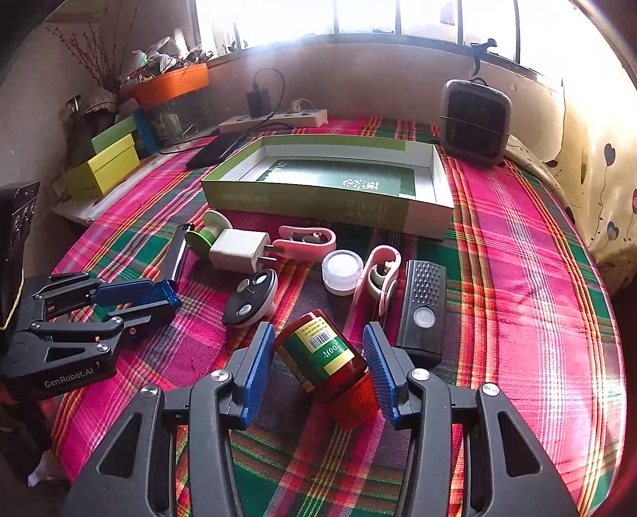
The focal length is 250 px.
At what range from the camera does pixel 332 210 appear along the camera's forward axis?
0.21 m

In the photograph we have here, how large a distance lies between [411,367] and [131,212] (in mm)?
397

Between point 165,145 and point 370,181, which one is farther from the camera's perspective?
point 165,145

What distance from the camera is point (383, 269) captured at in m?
0.16

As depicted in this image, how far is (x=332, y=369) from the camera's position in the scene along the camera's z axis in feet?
0.32

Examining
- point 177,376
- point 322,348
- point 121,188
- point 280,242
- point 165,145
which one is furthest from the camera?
point 165,145

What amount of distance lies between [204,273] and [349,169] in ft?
0.68

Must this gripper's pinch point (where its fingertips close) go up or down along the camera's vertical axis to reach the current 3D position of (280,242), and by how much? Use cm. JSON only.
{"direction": "up", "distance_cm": 5.5}

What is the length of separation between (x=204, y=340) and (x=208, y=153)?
0.36m

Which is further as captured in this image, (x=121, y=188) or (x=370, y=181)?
(x=121, y=188)

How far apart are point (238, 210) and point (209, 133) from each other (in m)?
0.47

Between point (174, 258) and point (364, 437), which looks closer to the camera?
point (364, 437)

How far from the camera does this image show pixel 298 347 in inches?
4.06

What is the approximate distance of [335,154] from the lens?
307 millimetres

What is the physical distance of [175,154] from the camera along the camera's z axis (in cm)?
45.3

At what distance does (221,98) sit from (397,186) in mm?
627

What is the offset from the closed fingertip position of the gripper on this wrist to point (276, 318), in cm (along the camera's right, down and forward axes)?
(-2.7, -0.2, 2.8)

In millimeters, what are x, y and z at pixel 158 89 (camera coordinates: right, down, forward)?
(-395, -442, 390)

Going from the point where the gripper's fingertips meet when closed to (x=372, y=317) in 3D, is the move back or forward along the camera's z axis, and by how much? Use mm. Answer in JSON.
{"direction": "forward", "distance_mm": 22}

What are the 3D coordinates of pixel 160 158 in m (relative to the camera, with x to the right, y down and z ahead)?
(-0.382, -0.265, 0.466)

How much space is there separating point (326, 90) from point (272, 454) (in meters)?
0.64

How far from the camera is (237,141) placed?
400mm

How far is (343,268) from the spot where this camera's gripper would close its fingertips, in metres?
0.05

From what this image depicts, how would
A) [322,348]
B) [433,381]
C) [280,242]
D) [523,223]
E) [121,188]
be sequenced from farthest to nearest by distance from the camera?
[121,188], [523,223], [280,242], [322,348], [433,381]

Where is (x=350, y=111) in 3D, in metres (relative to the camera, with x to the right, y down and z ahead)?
(0.079, -0.372, 0.496)

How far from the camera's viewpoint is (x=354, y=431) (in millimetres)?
105

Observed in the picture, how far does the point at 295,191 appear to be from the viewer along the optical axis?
202mm
